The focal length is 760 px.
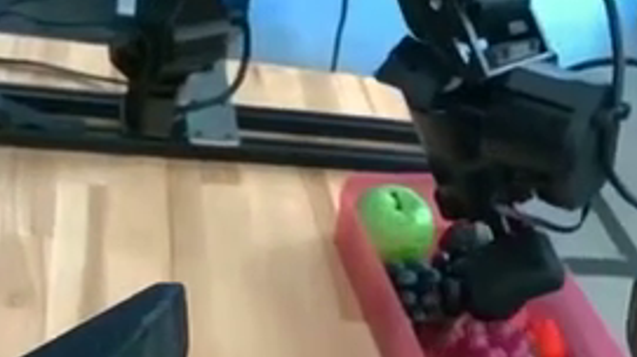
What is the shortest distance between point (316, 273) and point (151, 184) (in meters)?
0.180

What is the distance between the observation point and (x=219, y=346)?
0.611 m

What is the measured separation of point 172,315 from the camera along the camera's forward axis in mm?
99

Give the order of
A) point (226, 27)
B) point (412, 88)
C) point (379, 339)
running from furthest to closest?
point (226, 27)
point (379, 339)
point (412, 88)

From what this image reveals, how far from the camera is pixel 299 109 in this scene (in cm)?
85.9

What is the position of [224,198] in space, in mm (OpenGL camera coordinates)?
(-90, -20, -747)

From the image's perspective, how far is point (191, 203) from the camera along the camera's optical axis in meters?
0.729

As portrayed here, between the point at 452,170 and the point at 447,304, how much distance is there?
0.162 m

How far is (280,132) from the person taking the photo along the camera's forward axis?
82.7 cm

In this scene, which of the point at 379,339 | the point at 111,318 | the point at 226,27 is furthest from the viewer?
the point at 226,27

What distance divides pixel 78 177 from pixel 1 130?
0.267 ft

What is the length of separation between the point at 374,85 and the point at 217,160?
270 millimetres

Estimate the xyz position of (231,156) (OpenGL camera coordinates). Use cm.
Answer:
(-8.8, 2.2, -78.6)

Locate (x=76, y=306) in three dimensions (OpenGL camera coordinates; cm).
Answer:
(-19.0, -10.1, -60.7)

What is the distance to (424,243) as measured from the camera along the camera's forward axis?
0.672 metres

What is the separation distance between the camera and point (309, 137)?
0.834 meters

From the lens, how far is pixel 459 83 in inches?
17.97

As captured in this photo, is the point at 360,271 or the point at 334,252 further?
the point at 334,252

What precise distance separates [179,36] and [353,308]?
0.923 ft

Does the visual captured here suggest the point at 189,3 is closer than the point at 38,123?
Yes

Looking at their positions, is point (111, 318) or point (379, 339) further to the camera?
point (379, 339)

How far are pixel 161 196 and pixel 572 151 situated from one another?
424mm

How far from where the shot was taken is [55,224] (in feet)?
2.183
